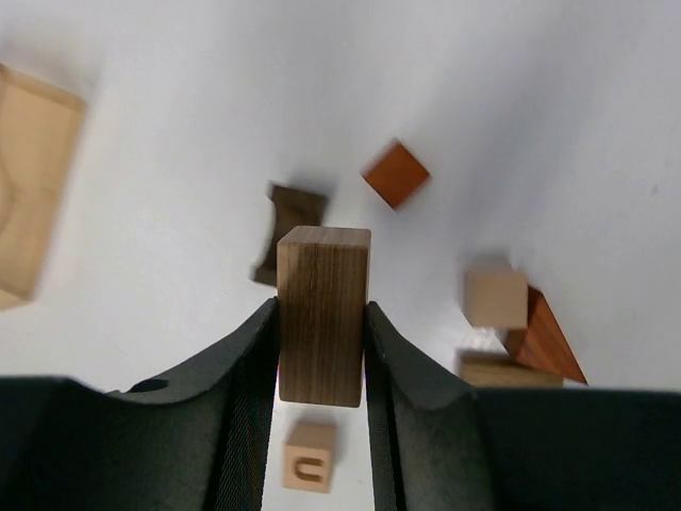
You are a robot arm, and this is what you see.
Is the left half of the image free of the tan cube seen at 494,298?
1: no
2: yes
2: yes
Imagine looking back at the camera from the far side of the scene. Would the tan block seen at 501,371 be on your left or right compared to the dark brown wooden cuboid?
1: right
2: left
2: left
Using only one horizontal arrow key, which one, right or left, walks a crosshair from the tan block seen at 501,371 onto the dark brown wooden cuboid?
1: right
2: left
2: left
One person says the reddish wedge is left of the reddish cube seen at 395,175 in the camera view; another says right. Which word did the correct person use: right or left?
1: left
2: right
2: right
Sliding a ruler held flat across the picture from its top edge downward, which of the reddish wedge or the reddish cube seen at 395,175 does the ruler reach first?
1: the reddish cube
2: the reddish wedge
1: the reddish cube
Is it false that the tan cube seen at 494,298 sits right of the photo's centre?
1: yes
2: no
2: no
